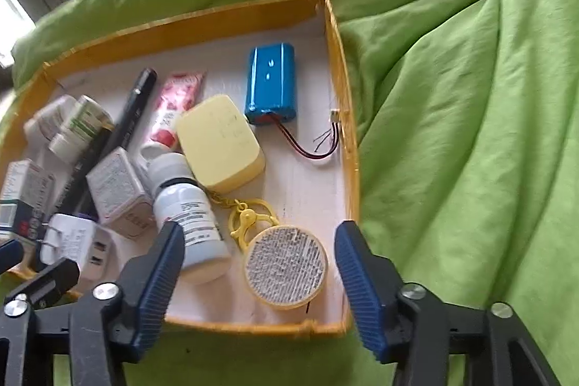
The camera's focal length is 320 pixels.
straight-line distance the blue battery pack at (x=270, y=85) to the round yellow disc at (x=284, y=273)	12.7 centimeters
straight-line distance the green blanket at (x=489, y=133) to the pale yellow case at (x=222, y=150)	16.1 centimeters
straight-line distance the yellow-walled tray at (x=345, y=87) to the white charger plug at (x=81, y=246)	19.0 centimeters
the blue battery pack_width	3.4 centimeters
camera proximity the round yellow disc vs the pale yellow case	The round yellow disc
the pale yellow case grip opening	4.6 centimeters
